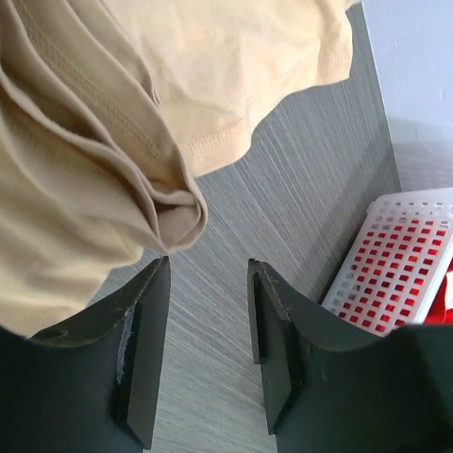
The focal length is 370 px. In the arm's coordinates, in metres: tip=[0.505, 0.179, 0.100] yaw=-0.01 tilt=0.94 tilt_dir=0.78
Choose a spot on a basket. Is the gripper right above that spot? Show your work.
Basket: pixel (389, 278)
Spot straight below the gripper: (112, 231)
Error right in the image ~ 0.246 m
Error up in the image ~ -0.080 m
Image right, in the arm's axes = (cos(yaw), sin(yaw)) = (cos(-0.01), sin(-0.01)) = (1.000, -0.010)
Image up, in the arm's axes = (-sin(yaw), cos(yaw)) = (0.010, 1.000)
Move = error right * image right + error up * image up = 0.246 * (1.000, -0.010) + (-0.080) * (0.010, 1.000) = (0.245, -0.082) m
Target = tip + move = (0.505, 0.179) + (0.245, -0.082) = (0.750, 0.097) m
Length of the move = sqrt(0.245**2 + (-0.082)**2) = 0.258 m
Lined up (within 0.02 m)? 0.258 >= 0.02, so no
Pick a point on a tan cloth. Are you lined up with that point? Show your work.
Tan cloth: pixel (70, 118)
Spot straight below the gripper: (112, 231)
Error right in the image ~ -0.038 m
Error up in the image ~ 0.060 m
Image right, in the arm's axes = (cos(yaw), sin(yaw)) = (cos(-0.01), sin(-0.01)) = (1.000, -0.010)
Image up, in the arm's axes = (-sin(yaw), cos(yaw)) = (0.010, 1.000)
Move = error right * image right + error up * image up = -0.038 * (1.000, -0.010) + 0.060 * (0.010, 1.000) = (-0.037, 0.060) m
Target = tip + move = (0.505, 0.179) + (-0.037, 0.060) = (0.468, 0.239) m
Length of the move = sqrt((-0.037)**2 + 0.060**2) = 0.070 m
Lined up (within 0.02 m)? 0.070 >= 0.02, so no
